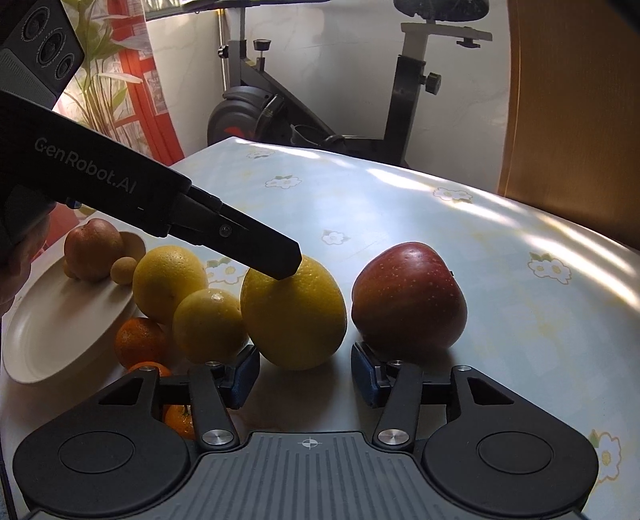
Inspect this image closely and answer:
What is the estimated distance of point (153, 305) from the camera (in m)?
0.177

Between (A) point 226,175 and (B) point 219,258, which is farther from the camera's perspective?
(A) point 226,175

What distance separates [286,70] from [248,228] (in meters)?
1.234

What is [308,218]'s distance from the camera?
0.948 ft

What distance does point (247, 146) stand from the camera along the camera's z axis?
1.682 ft

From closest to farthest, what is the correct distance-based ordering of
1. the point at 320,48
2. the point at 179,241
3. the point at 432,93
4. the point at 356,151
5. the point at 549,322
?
1. the point at 549,322
2. the point at 179,241
3. the point at 432,93
4. the point at 356,151
5. the point at 320,48

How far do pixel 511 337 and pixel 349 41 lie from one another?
3.506 ft

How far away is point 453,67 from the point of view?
657 millimetres

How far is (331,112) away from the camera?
1033 mm

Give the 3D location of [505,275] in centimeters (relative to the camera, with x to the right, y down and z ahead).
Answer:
(15.4, -0.5, 19.8)

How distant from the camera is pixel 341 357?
0.173m

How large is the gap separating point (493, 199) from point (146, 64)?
36.59 inches

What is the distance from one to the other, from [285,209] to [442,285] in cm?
21.5

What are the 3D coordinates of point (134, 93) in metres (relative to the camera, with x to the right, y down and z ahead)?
(-0.498, -0.535, 0.622)

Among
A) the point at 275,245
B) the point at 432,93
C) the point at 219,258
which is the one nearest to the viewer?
the point at 275,245

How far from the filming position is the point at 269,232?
4.52 inches

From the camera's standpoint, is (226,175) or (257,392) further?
(226,175)

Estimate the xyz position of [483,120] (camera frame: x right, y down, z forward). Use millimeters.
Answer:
(549, -501, 716)

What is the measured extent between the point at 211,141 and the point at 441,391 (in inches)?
49.57

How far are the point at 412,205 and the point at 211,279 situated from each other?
0.206 meters

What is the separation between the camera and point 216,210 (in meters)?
0.099

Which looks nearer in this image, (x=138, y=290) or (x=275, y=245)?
(x=275, y=245)

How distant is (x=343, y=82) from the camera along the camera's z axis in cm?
91.8
